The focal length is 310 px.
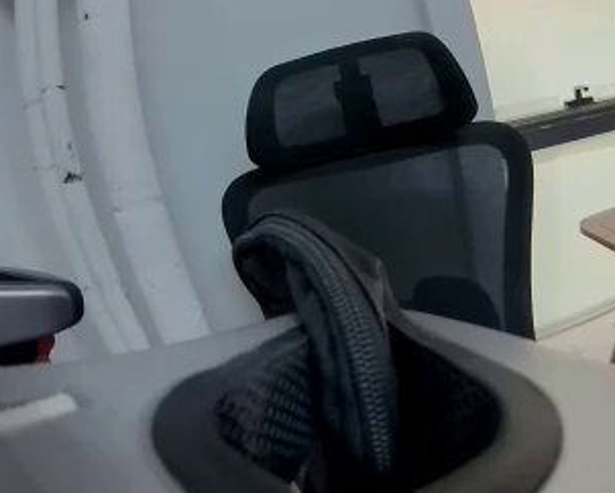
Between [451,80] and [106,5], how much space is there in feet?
1.82

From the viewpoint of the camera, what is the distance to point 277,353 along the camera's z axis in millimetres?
92

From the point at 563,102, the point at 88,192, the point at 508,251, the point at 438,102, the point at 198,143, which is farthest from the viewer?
the point at 563,102

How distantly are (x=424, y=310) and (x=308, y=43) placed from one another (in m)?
0.55

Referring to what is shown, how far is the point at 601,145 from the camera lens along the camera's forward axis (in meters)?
0.72

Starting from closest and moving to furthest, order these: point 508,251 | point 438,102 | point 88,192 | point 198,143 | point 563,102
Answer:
point 438,102, point 508,251, point 88,192, point 198,143, point 563,102

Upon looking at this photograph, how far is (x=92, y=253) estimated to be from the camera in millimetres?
538

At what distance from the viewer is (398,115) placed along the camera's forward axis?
1.415 feet

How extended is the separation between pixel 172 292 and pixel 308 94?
1.315ft

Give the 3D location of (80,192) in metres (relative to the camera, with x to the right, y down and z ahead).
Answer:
(-0.402, -0.072, 0.494)

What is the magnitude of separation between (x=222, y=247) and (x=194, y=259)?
88mm

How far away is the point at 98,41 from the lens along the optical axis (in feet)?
1.23

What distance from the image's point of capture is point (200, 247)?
0.75 m

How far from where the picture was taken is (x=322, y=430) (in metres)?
0.10

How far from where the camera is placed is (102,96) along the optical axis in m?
0.41

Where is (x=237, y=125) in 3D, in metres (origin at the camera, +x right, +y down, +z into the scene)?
(-0.154, -0.246, 0.613)

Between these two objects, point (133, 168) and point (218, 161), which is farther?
point (218, 161)

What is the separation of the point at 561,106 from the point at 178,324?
120.5 centimetres

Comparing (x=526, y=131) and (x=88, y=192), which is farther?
(x=526, y=131)

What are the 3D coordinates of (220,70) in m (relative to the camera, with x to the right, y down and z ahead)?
(-0.194, -0.354, 0.571)

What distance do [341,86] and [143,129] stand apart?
336mm

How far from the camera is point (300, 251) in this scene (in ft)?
0.36
